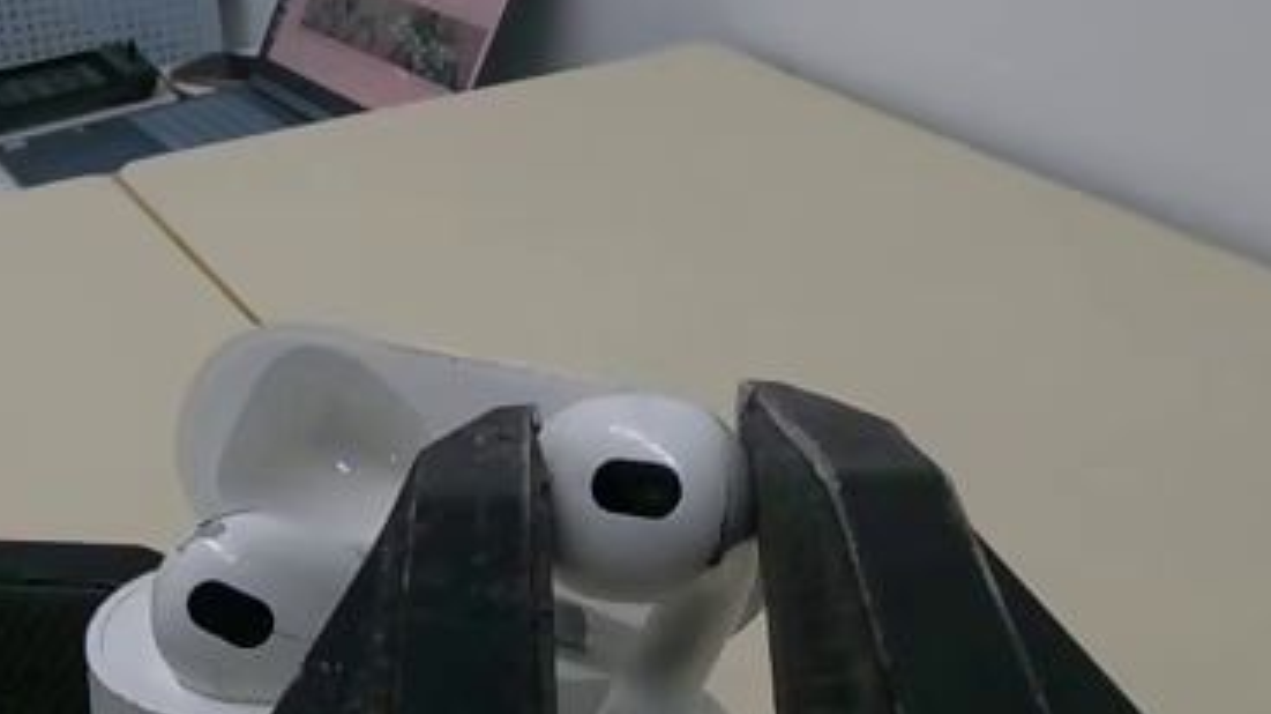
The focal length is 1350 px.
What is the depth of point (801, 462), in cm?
8.4
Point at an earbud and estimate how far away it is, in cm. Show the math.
Pixel: (244, 597)
Edges: (188, 687), (288, 521)
Size in the image = √((288 − 188)² + (687 − 521)²) = 194 px
Physical size ≈ 1.5 cm
Depth = focal length × physical size / size in the image = 1350 × 1.5 / 194 = 10.4 cm
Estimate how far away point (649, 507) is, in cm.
9.3
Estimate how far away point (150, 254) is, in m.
0.633
